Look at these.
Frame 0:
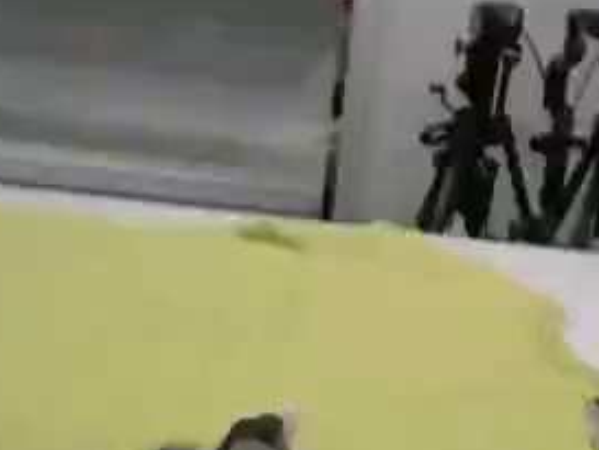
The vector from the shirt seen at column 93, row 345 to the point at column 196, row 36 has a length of four feet.
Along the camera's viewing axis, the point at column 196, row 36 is five feet out.
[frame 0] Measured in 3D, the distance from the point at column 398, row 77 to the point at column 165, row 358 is four feet.
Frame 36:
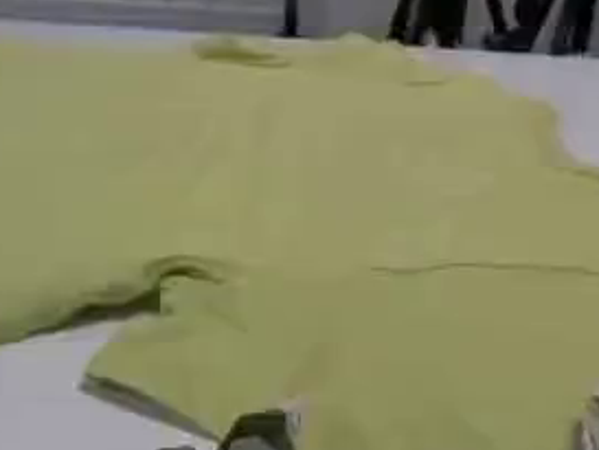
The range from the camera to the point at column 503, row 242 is one foot.
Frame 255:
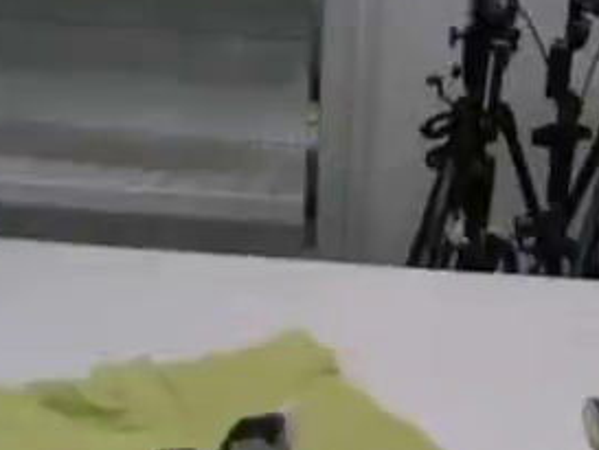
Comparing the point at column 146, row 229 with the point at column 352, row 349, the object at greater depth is the point at column 146, row 229.
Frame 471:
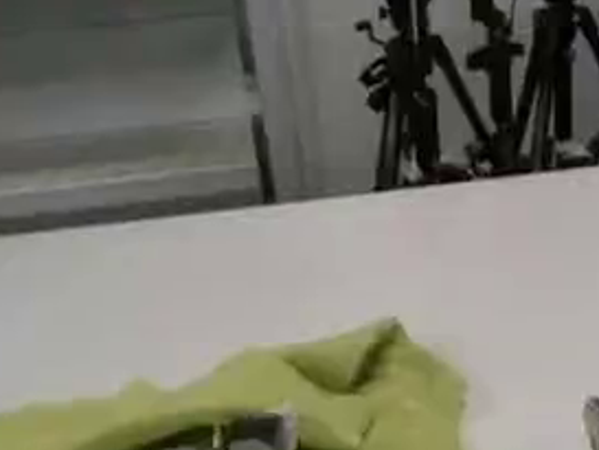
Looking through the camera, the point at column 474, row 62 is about four feet away.
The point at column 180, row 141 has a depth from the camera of five feet.
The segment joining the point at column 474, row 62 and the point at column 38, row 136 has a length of three feet.
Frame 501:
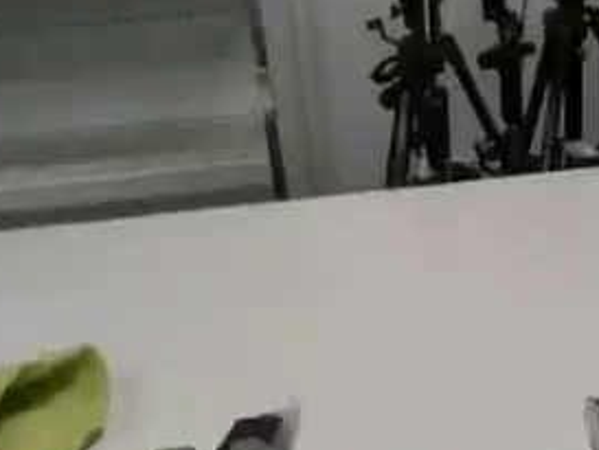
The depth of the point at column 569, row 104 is four feet.
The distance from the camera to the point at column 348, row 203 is two feet.
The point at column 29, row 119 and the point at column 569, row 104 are three feet apart.
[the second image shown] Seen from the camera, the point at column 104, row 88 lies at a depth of two feet.
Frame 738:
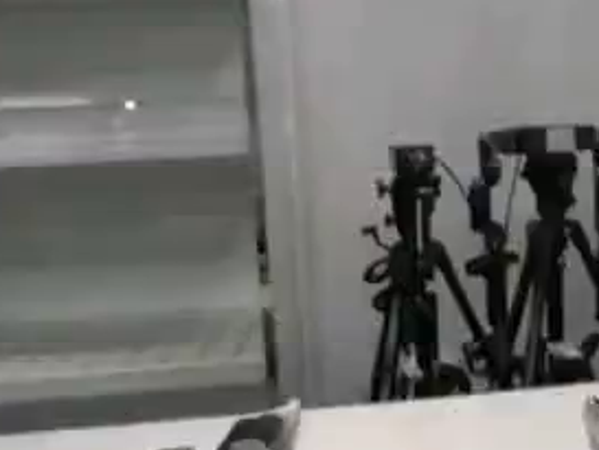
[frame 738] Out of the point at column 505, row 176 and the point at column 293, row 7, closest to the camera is the point at column 505, row 176.
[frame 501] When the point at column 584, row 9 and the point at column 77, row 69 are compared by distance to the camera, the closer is the point at column 584, row 9.
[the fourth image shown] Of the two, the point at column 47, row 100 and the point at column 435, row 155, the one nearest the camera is the point at column 435, row 155.
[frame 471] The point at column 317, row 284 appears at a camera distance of two feet.
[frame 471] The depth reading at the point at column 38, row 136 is five feet.
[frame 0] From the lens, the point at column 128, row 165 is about four feet away.
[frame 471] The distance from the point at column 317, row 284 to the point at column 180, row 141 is three feet.
